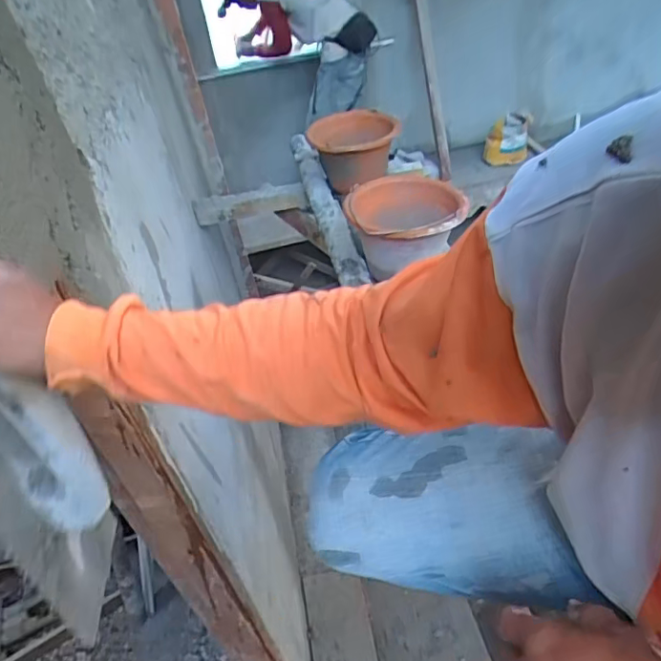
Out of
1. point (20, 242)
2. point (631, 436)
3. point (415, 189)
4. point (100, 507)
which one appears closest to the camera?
point (631, 436)

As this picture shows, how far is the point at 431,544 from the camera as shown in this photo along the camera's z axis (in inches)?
17.77

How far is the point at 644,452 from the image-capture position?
0.763ft

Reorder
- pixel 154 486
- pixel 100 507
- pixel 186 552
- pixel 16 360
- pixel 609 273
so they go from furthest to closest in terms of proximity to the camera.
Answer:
1. pixel 186 552
2. pixel 154 486
3. pixel 100 507
4. pixel 16 360
5. pixel 609 273

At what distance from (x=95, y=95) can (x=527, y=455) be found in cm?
101.4

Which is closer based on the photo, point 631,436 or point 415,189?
point 631,436

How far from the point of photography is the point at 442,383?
0.31m

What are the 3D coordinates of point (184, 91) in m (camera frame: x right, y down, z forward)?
(-0.595, -0.978, 2.218)

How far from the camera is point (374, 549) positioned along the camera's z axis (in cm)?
46.1

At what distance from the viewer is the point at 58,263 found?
0.65 m

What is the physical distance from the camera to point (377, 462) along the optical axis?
0.48 metres

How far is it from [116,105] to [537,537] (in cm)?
116.5

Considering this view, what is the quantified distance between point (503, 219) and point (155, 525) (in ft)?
2.99

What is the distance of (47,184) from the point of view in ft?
2.18

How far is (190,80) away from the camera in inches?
94.54

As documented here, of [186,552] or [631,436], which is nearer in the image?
[631,436]

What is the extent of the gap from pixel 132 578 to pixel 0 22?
2.29 m

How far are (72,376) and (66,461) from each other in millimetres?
105

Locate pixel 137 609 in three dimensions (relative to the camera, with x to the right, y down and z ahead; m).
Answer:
(-0.885, 1.279, 2.485)

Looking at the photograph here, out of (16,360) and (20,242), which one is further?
(20,242)

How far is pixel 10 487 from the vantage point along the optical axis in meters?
0.45

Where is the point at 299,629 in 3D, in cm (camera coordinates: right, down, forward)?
(-14.0, 135.0, 244.8)

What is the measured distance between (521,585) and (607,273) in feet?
1.13
